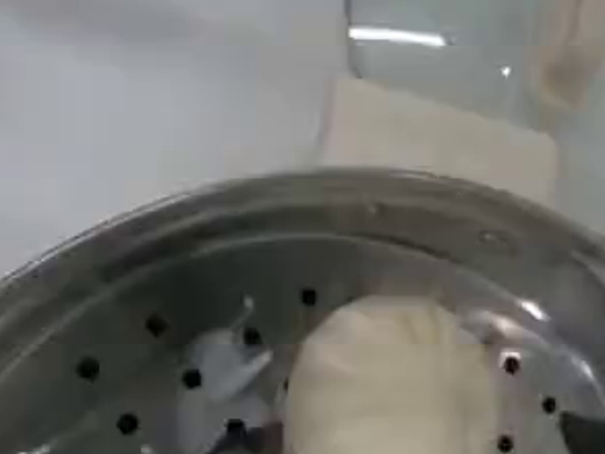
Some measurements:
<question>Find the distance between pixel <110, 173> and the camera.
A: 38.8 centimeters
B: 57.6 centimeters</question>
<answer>A: 38.8 centimeters</answer>
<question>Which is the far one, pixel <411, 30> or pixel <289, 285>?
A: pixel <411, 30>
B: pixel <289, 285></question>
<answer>A: pixel <411, 30></answer>
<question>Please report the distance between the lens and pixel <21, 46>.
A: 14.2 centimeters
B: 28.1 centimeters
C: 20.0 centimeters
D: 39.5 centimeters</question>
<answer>D: 39.5 centimeters</answer>
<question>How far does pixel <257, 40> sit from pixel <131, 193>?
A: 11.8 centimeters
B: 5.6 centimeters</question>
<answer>A: 11.8 centimeters</answer>
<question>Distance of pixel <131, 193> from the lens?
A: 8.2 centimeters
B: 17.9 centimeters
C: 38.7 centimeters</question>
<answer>C: 38.7 centimeters</answer>
